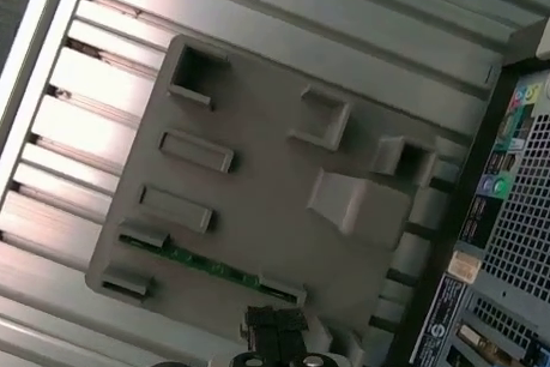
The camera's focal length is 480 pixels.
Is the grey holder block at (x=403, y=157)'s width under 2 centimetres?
No

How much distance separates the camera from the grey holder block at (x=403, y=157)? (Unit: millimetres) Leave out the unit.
351

